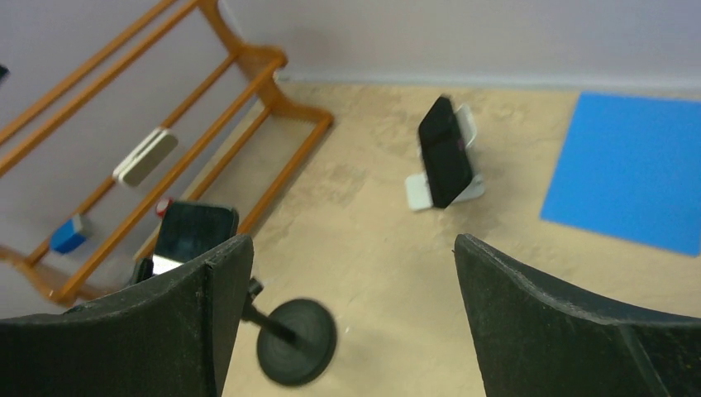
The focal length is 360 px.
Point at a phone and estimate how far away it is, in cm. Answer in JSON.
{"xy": [197, 225], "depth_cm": 30.0}
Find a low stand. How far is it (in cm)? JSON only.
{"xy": [298, 337], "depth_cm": 46.6}
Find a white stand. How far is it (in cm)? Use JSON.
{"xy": [419, 198], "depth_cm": 53.6}
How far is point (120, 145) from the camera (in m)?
0.629
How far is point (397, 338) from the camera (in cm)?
43.7
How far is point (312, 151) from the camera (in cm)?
68.7
